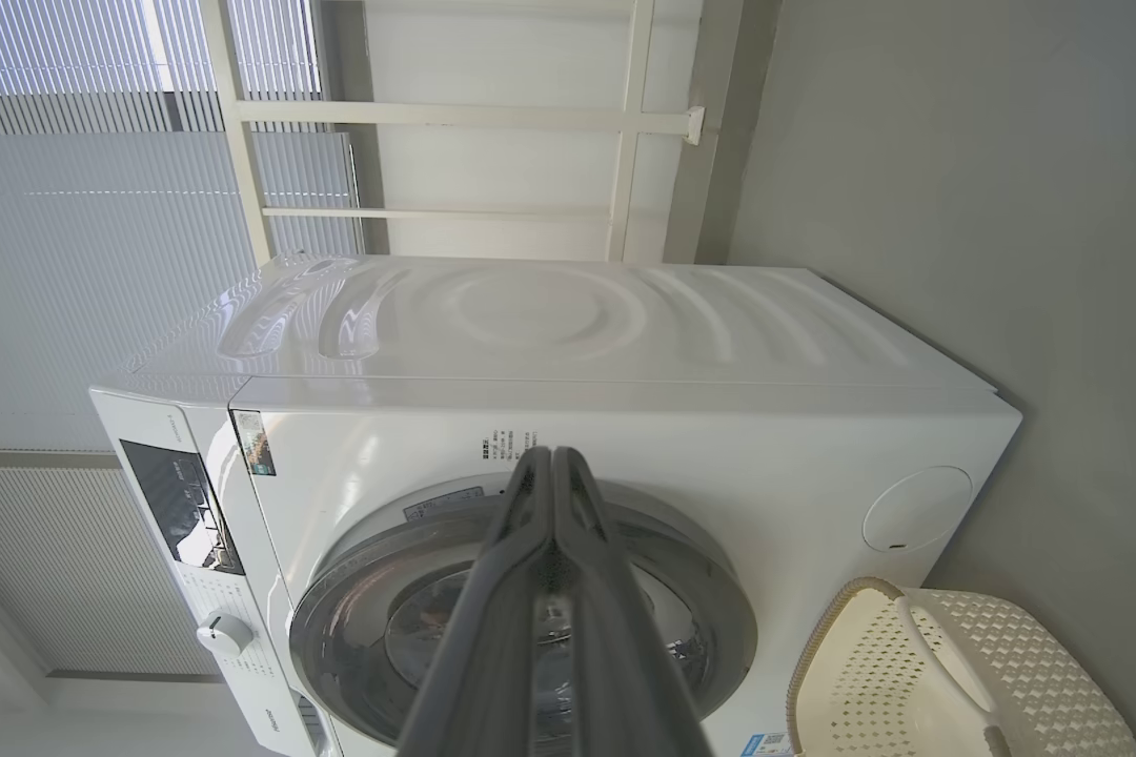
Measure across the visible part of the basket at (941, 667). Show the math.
Physical span ≈ 23.6 cm
Edges: (797, 667), (1079, 667)
Apparent span = 1079 - 797 = 282 px
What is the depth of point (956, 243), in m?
0.518
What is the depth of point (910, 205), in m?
0.585
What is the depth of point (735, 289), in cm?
65.8
